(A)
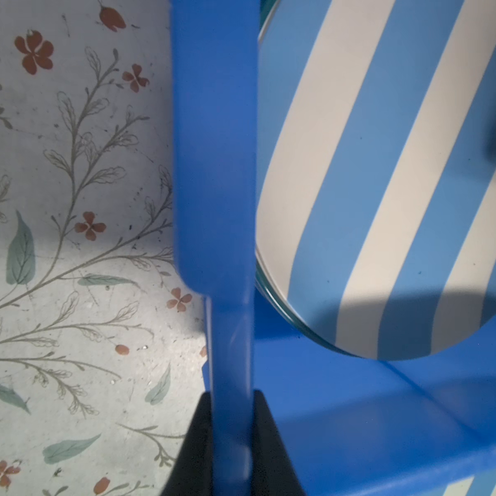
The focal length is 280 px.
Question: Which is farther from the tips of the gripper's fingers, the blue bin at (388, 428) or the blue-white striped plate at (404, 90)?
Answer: the blue-white striped plate

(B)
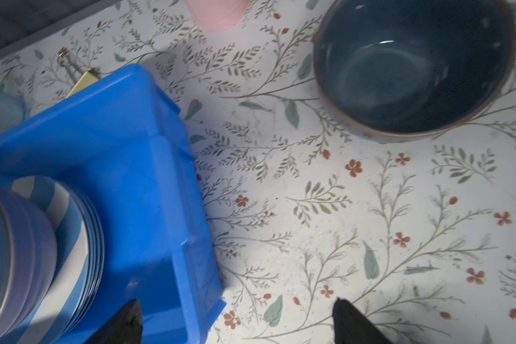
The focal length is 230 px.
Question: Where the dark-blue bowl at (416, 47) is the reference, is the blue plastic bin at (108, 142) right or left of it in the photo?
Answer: left

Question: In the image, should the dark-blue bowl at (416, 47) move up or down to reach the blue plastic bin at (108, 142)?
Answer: down

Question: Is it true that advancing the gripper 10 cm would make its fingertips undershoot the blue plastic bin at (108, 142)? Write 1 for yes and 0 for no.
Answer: 1

